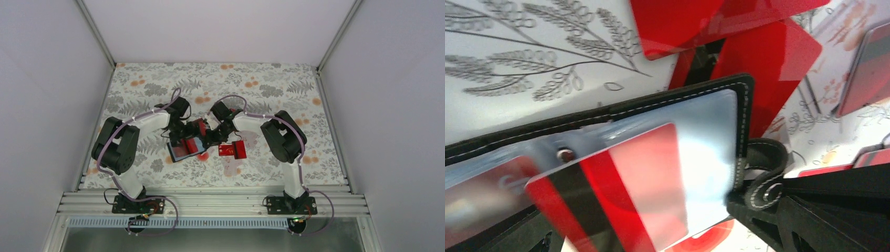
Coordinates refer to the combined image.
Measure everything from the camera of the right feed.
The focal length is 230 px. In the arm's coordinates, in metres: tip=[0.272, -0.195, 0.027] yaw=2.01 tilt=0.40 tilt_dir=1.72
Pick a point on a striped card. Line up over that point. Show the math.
Striped card: pixel (623, 194)
Going straight down, the gripper lands at: (664, 190)
Error right in the image: about -0.018 m
Error up in the image: about 0.006 m
Image right, in the arm's axes = (cos(yaw), sin(yaw)) = (cos(2.01), sin(2.01)) = (-0.425, 0.905)
Image up, in the arm's axes = (-sin(yaw), cos(yaw)) = (-0.905, -0.425)
Move = error right * image right + error up * image up = -0.018 * (-0.425, 0.905) + 0.006 * (-0.905, -0.425) = (0.002, -0.019) m
Target = tip + move = (0.272, -0.195) + (0.002, -0.019) = (0.274, -0.214) m
Distance to move = sqrt(0.002^2 + (-0.019)^2) = 0.019 m
Already lined up (within 0.02 m)? 0.019 < 0.02, so yes
